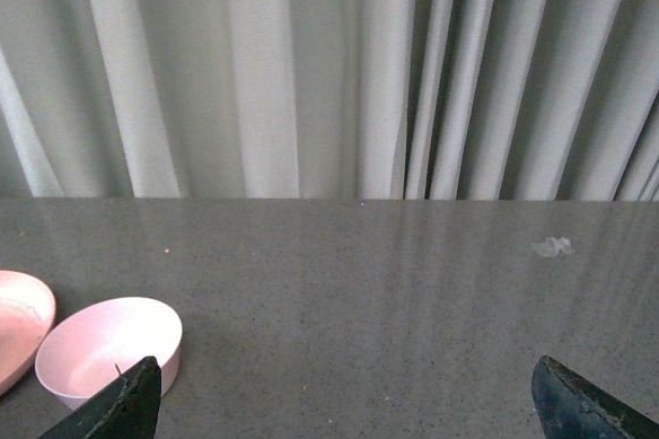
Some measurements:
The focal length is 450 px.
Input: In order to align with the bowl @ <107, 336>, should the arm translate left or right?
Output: left
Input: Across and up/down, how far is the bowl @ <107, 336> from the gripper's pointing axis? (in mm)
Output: left 201 millimetres, down 200 millimetres
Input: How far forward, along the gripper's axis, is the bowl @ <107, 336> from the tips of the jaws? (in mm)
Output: 259 millimetres
